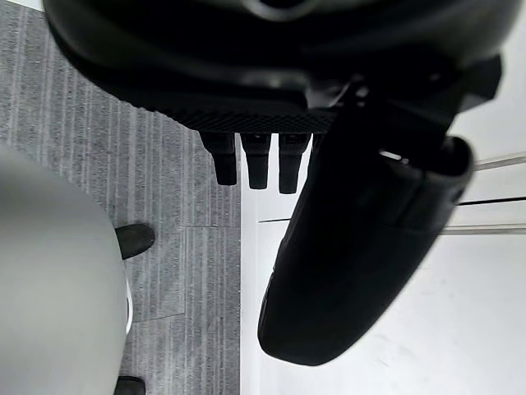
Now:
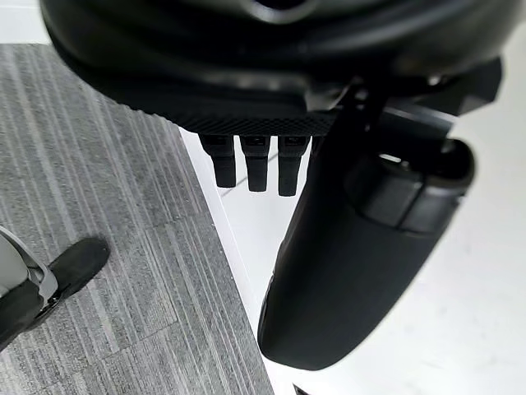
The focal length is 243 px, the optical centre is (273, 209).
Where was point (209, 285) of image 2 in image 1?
[219, 291]
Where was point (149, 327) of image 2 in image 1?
[160, 310]
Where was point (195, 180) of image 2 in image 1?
[238, 199]
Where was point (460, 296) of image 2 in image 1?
[439, 373]
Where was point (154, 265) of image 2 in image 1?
[183, 258]
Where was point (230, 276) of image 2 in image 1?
[238, 289]
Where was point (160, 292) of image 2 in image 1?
[179, 283]
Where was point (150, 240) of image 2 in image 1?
[187, 237]
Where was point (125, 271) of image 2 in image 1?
[159, 256]
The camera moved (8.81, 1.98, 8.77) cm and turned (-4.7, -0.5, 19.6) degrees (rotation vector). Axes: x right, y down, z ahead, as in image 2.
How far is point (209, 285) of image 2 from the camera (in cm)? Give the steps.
Same point in image 1: (219, 291)
Lens distortion: small
With the camera's turn undone = (219, 291) rotated by (4.7, 0.5, -19.6) degrees = (249, 282)
Shift in x = 249 - 209 = 40 px
Pixels from centre = 249 - 273 = -24 px
Depth = (focal length * move right - pixels from centre * move ahead) / shift = (243 * 8.81 - (-24) * 8.77) / 40 = (2140.83 - (-210.48)) / 40 = 2351.31 / 40 = 58.8 cm
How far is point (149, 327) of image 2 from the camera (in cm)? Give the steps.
Same point in image 1: (160, 310)
Lens distortion: small
With the camera's turn undone = (160, 310) rotated by (4.7, 0.5, -19.6) degrees = (202, 317)
Shift in x = 202 - 149 = 53 px
Pixels from centre = 202 - 273 = -71 px
Depth = (focal length * move right - pixels from centre * move ahead) / shift = (243 * 8.81 - (-71) * 8.77) / 53 = (2140.83 - (-622.67)) / 53 = 2763.5 / 53 = 52.1 cm
